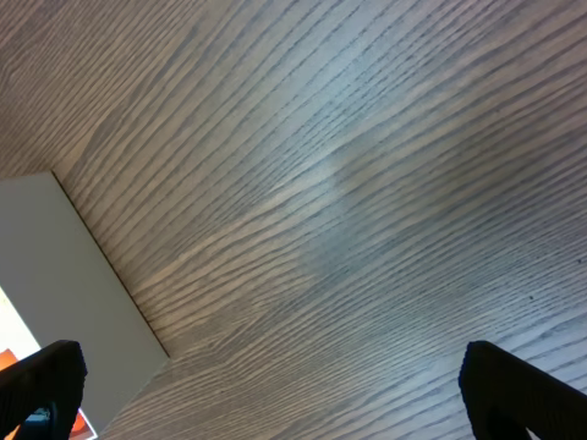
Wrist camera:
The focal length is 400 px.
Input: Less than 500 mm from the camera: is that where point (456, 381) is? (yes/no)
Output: Yes.
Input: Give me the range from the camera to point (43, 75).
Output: 297 mm.
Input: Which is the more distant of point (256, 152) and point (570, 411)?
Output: Point (256, 152).
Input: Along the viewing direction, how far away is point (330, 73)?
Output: 247 mm.
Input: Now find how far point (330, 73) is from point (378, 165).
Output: 64 mm.
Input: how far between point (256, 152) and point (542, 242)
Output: 185 mm.
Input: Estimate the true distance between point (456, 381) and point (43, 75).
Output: 383 mm.
